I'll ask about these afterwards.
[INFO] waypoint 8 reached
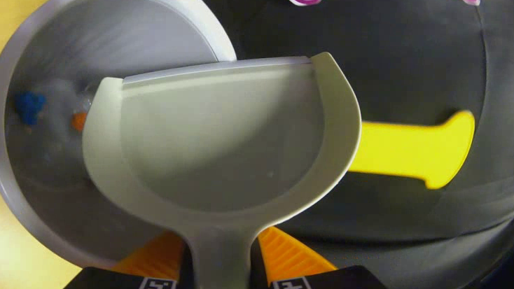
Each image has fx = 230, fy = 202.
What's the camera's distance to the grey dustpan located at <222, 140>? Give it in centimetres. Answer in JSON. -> {"result_cm": 17.0}
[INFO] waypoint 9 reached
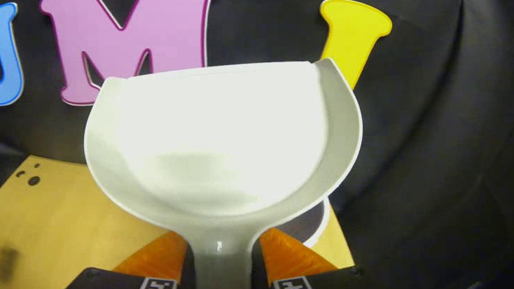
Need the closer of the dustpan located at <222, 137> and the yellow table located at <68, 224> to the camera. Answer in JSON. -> {"result": "dustpan"}
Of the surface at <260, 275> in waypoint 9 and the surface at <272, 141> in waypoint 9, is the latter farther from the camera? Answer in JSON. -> {"result": true}
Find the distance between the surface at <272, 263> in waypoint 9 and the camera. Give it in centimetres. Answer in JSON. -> {"result_cm": 9.4}
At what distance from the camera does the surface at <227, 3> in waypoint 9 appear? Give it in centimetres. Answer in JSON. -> {"result_cm": 25.2}
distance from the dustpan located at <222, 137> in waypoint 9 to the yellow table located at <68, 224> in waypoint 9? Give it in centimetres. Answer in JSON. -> {"result_cm": 56.0}
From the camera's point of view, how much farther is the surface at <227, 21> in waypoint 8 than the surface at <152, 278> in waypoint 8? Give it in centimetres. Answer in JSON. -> {"result_cm": 20.3}
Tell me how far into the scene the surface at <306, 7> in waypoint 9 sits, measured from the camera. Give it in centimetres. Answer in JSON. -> {"result_cm": 26.8}
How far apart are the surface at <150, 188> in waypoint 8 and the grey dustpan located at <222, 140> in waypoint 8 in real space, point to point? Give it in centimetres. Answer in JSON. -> {"result_cm": 7.0}
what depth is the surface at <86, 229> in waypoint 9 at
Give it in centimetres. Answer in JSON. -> {"result_cm": 40.2}
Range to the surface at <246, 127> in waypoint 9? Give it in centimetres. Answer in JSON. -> {"result_cm": 17.3}
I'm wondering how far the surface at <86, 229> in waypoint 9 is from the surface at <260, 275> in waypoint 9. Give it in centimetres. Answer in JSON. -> {"result_cm": 55.5}
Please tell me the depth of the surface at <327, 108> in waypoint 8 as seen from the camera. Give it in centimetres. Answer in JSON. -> {"result_cm": 17.3}
